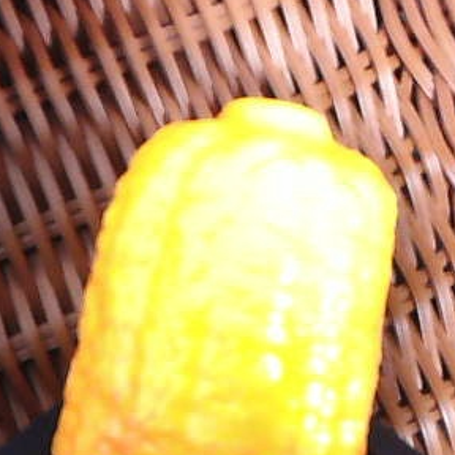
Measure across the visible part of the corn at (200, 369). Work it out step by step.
True span ≈ 3.9 cm
Edge pixels: (77, 350), (373, 396)
Apparent span = √((373 - 77)² + (396 - 350)²) = 300 px
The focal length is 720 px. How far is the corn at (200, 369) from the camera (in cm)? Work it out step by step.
Distance = focal length × true span / apparent span = 720 × 3.9 / 300 = 9.4 cm
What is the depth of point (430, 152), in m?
0.14
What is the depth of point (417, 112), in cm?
14.1
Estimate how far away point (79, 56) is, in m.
0.14
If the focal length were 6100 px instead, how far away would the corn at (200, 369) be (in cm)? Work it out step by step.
Distance = focal length × true span / apparent span = 6100 × 3.9 / 300 = 79.3 cm
